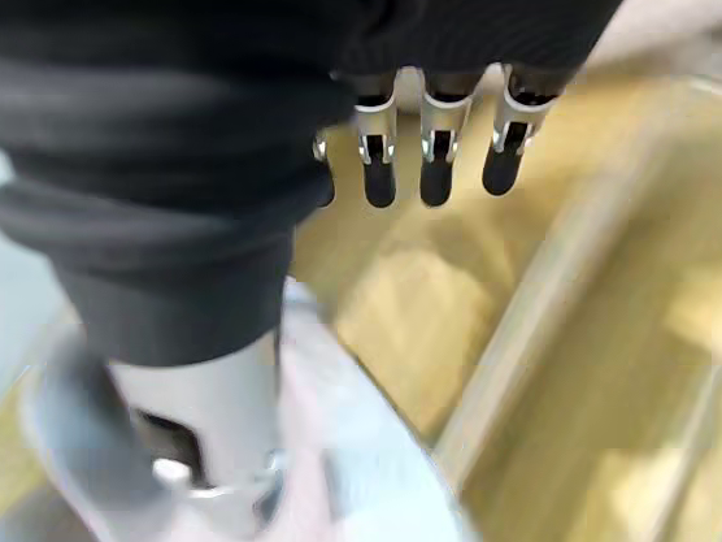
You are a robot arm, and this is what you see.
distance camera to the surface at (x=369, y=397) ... 14.5 cm
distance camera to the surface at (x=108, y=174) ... 4.7 cm
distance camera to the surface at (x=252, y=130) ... 4.8 cm
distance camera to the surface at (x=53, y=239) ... 4.8 cm
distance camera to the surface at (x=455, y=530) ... 11.2 cm
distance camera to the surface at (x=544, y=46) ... 6.9 cm
